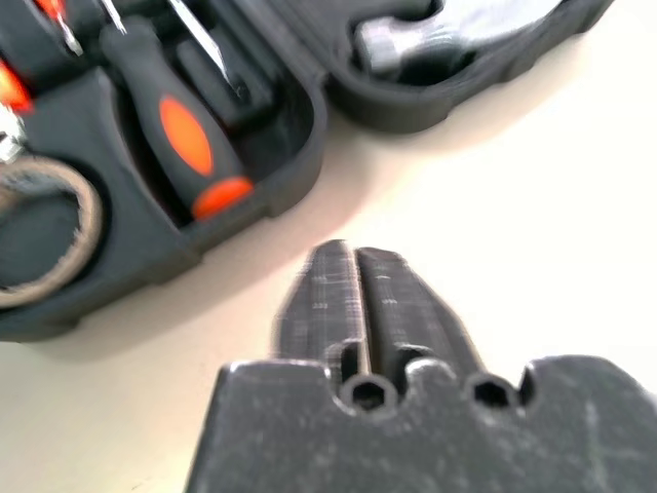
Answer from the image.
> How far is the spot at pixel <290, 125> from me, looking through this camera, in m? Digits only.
0.151
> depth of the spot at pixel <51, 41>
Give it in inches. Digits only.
6.3
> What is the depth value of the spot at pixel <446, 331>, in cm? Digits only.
7.0
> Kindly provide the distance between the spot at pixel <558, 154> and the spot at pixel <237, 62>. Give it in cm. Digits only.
12.3
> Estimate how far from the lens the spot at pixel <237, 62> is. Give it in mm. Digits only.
153
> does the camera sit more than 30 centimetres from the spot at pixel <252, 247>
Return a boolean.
false
